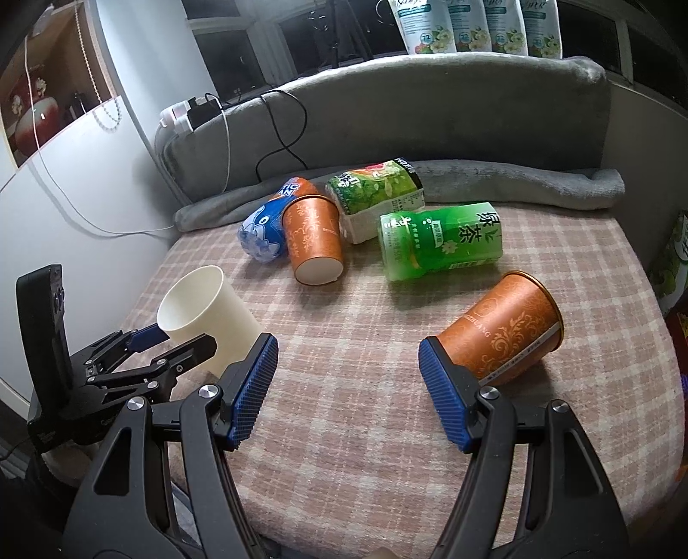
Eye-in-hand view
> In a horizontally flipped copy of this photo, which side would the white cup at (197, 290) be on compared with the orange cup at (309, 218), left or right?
right
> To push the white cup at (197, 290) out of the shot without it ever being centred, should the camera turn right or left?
right
